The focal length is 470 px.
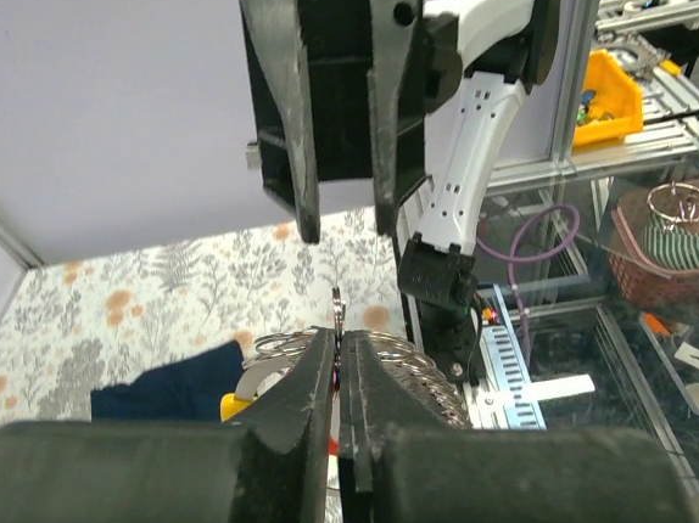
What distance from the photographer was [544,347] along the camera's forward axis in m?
0.594

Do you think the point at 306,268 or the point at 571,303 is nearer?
the point at 571,303

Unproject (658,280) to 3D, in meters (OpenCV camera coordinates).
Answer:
(0.412, 0.025, 0.627)

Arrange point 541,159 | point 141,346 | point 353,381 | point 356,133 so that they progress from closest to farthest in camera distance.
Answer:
1. point 353,381
2. point 356,133
3. point 141,346
4. point 541,159

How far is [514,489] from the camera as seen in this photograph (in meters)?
0.030

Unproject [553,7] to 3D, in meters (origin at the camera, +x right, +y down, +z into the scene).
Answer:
(0.199, -0.247, 0.467)

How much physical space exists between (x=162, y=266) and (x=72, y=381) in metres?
0.236

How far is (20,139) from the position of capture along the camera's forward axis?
2.509ft

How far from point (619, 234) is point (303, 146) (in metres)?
0.680

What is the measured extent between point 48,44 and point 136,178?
0.234 meters

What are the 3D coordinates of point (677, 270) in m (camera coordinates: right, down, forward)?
(0.439, 0.012, 0.629)

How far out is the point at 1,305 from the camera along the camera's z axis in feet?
2.805

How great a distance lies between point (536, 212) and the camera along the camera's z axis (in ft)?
2.487

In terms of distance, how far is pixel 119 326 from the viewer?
2.499 feet

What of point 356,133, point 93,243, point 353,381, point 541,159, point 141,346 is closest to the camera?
point 353,381

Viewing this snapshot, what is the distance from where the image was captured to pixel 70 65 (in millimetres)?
687

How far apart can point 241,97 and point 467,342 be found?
1.619 ft

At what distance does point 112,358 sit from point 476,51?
65.4 cm

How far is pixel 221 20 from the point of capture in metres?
0.654

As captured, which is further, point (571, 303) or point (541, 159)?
point (541, 159)

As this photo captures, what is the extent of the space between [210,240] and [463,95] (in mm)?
529

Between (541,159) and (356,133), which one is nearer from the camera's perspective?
(356,133)

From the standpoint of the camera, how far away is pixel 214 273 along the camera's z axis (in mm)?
801
